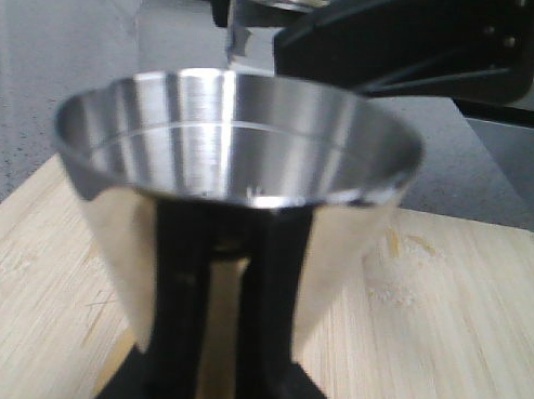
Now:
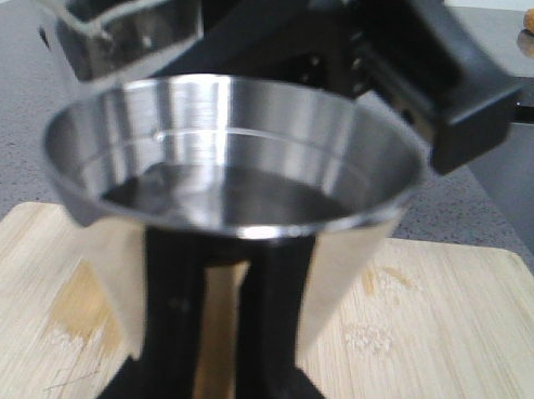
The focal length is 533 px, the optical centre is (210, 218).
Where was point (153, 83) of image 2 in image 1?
moved
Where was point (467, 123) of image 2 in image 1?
moved
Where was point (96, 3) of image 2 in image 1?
moved
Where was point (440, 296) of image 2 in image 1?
[462, 264]
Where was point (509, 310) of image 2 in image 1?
[529, 282]
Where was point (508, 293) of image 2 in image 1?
[528, 267]
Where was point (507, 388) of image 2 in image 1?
[523, 346]
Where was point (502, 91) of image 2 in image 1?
moved
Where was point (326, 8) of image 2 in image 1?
out of view
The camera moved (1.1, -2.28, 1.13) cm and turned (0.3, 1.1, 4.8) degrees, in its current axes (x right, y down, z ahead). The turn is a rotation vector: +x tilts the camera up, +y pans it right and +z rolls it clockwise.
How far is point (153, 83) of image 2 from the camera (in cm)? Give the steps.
Match in image 1: it moved, so can't triangulate
Depth ≈ 8.2 cm
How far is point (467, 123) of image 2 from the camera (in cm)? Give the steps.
Match in image 1: it moved, so can't triangulate
Depth ≈ 11.5 cm
